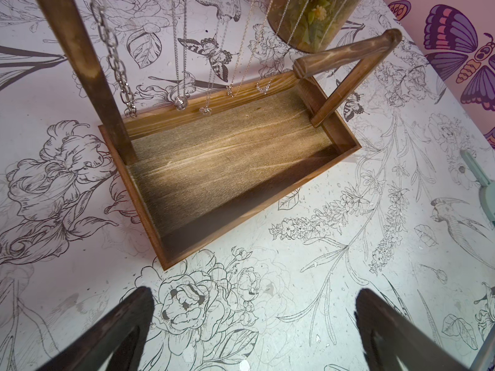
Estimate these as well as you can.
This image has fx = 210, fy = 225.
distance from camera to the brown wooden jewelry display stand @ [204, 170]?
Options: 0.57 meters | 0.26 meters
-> 0.26 meters
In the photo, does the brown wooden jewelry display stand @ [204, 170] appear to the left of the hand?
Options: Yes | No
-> Yes
